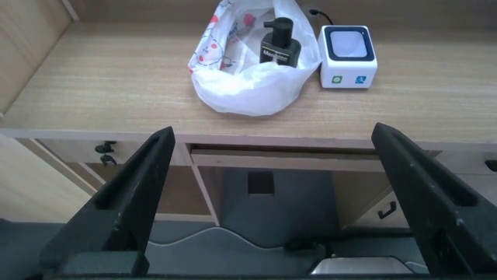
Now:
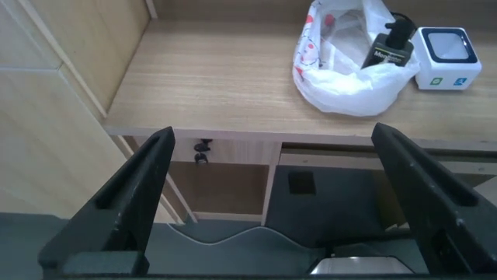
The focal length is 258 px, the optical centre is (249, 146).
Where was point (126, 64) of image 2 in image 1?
[35, 66]
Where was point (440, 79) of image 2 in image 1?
[340, 77]
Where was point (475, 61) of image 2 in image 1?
[372, 58]
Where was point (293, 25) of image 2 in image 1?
hidden
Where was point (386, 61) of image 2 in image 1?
[274, 59]
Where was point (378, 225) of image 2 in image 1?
[334, 224]
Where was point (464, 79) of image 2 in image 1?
[364, 77]
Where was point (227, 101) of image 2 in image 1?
[127, 103]
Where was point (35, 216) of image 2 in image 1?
out of view
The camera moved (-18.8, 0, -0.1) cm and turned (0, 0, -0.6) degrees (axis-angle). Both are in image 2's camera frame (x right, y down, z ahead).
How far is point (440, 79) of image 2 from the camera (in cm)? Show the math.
Same point in image 1: (340, 77)
Lens distortion: small
Without the rotation = (340, 77) rotated by (0, 0, 0.6) degrees = (341, 78)
Disparity in x = 341 - 440 = -99 px
Pixels from centre = 341 - 249 = 92 px
Depth = (focal length * move right - pixels from centre * move ahead) / disparity = (258 * (-18.8) - 92 * (-0.1)) / (-99) = (-4850.4 - (-9.2)) / (-99) = -4841.2 / (-99) = 48.9 cm
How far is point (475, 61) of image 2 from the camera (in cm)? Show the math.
Same point in image 1: (372, 58)
Lens distortion: small
Without the rotation = (372, 58) rotated by (0, 0, 0.6) degrees = (373, 59)
Disparity in x = 373 - 475 = -102 px
Pixels from centre = 373 - 249 = 124 px
Depth = (focal length * move right - pixels from centre * move ahead) / disparity = (258 * (-18.8) - 124 * (-0.1)) / (-102) = (-4850.4 - (-12.4)) / (-102) = -4838 / (-102) = 47.4 cm
